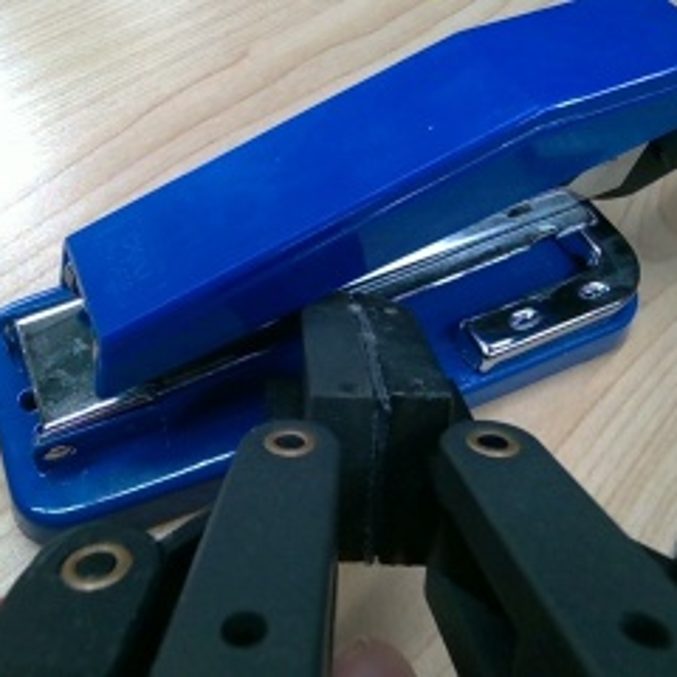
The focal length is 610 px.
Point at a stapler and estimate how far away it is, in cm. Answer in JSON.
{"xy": [401, 198], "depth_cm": 8.8}
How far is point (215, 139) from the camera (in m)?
0.165
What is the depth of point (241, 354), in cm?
9.6
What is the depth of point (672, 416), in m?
0.124
